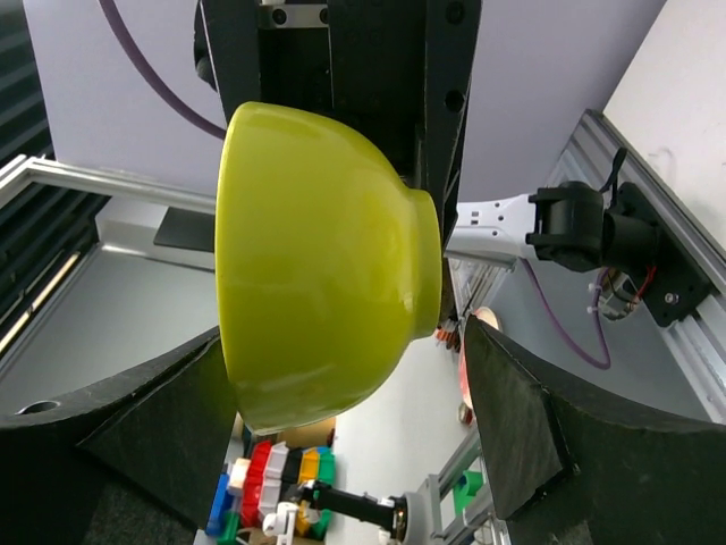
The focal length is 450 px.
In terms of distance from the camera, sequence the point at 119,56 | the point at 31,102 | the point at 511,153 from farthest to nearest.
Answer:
1. the point at 31,102
2. the point at 511,153
3. the point at 119,56

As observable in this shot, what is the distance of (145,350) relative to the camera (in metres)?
2.663

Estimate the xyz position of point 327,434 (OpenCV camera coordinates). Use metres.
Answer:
(-0.241, 0.887, 2.409)

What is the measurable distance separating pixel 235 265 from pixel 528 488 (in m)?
0.076

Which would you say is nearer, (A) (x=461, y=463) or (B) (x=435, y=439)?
(A) (x=461, y=463)

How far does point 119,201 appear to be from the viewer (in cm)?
319.2

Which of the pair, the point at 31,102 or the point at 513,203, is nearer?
the point at 513,203

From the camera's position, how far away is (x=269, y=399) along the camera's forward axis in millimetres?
112

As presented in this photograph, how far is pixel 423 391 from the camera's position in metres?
2.573

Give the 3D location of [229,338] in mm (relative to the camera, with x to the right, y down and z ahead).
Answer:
(-33, 16, 102)

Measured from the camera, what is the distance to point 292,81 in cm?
20.5

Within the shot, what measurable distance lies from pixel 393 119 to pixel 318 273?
129 millimetres

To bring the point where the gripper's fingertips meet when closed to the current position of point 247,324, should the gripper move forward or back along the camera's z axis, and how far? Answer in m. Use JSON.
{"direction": "back", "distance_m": 0.048}

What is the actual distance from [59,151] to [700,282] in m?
0.956

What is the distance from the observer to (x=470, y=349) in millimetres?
138

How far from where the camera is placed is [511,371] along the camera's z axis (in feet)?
0.320

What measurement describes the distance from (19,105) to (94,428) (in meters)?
2.938

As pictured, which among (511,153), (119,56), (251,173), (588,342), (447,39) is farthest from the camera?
(511,153)

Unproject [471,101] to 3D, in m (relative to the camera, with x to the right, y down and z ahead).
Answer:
(0.159, -0.269, 0.709)

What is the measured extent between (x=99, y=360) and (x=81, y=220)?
1.025m

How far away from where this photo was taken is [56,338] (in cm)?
262.3

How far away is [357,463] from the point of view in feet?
7.295

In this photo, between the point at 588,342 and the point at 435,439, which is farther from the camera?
the point at 435,439

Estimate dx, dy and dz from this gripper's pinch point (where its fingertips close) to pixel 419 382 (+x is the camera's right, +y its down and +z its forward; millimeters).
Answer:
(282, 634, 2457)

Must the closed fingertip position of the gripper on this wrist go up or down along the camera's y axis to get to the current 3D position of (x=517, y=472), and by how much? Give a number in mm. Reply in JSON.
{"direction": "down", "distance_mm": 24}

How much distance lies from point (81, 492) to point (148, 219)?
3.449 m

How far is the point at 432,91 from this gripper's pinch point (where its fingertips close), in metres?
0.097
